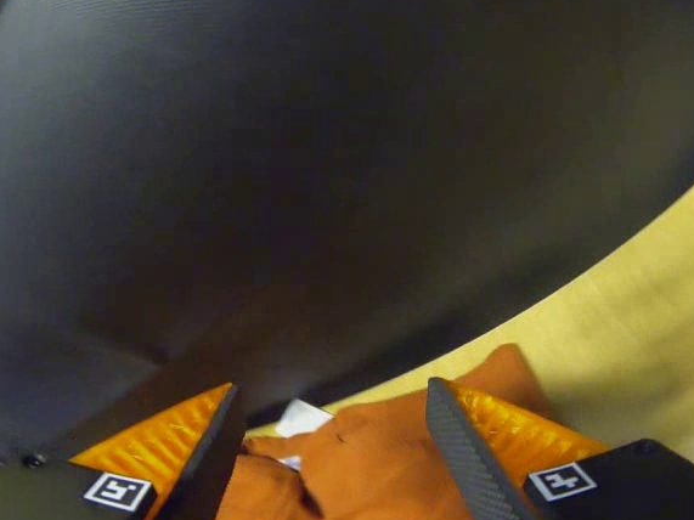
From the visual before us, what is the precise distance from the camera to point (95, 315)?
0.631 ft

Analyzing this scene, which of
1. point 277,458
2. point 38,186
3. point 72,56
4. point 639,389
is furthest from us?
point 277,458

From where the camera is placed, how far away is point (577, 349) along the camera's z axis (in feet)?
0.684

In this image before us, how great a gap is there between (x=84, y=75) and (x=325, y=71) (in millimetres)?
86

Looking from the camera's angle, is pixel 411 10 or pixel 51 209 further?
pixel 51 209

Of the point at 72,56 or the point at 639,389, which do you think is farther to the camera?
the point at 639,389

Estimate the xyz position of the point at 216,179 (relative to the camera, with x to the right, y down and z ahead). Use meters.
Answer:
(-0.051, -0.035, 0.144)

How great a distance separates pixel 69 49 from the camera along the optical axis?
8.8 centimetres

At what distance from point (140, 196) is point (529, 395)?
24.5 cm

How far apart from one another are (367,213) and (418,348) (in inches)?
6.37

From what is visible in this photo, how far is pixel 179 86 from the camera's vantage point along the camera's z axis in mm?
111

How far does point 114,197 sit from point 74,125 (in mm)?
39

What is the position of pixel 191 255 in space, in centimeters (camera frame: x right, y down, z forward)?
(-7.2, -0.1, 17.2)

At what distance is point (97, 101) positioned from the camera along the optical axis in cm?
10.6

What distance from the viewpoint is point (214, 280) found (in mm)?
188

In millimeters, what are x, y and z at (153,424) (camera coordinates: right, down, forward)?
(-60, 61, 103)

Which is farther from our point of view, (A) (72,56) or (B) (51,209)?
(B) (51,209)

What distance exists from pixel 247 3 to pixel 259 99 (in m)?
0.039

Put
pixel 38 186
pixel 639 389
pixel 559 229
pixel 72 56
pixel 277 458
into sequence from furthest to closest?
pixel 277 458 → pixel 559 229 → pixel 639 389 → pixel 38 186 → pixel 72 56

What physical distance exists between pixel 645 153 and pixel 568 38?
0.376 ft

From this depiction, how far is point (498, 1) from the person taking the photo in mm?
104

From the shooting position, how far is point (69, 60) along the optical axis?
0.091 meters

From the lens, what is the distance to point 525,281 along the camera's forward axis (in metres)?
0.255
